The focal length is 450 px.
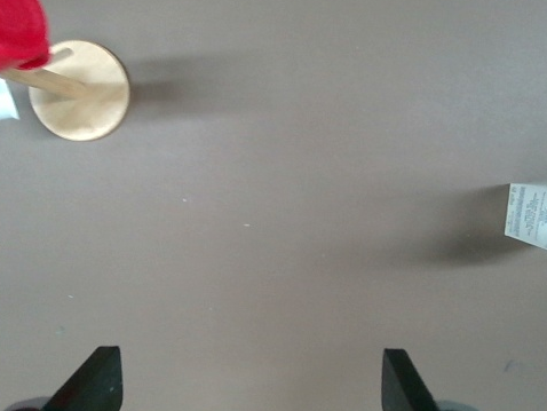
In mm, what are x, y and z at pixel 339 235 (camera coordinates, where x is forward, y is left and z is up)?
(592, -88, -40)

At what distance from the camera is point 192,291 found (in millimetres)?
602

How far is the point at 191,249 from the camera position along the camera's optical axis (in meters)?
0.60

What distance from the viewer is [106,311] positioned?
1.993 ft

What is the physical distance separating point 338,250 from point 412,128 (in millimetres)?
186

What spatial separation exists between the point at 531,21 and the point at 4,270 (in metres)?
0.77

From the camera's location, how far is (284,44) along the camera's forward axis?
1.847 ft

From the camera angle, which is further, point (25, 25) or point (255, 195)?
point (255, 195)

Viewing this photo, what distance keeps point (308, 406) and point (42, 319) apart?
15.28 inches

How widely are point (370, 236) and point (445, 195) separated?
114 mm

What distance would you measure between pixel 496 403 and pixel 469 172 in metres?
0.33

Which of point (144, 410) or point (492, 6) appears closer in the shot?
point (492, 6)

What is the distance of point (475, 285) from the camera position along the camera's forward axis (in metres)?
0.60

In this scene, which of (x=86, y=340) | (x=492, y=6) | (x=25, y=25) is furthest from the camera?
(x=86, y=340)

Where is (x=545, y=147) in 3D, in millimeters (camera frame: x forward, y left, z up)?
(575, -358, 77)

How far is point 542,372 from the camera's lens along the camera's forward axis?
24.07 inches

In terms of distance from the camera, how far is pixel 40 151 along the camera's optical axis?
0.58m

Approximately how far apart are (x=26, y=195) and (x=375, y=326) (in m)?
0.50

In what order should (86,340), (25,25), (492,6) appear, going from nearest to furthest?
(25,25) < (492,6) < (86,340)

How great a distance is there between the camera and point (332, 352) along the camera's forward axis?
24.07 inches

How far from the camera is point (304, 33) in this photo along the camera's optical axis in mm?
561

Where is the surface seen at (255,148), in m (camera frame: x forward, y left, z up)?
(0.579, 0.023, 0.074)

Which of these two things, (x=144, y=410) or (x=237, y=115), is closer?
(x=237, y=115)
